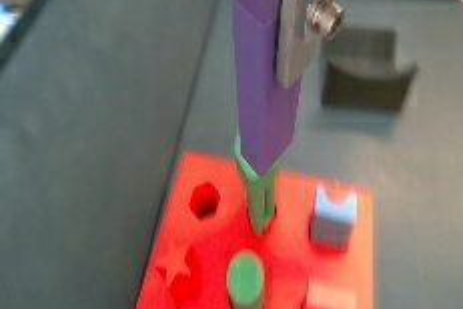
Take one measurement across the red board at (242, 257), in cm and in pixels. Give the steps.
True span ≈ 23.4 cm
Edge pixels: (151, 257), (371, 257)
Apparent span = 371 - 151 = 220 px
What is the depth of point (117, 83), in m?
0.414
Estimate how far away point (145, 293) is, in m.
0.320
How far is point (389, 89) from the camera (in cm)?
44.5
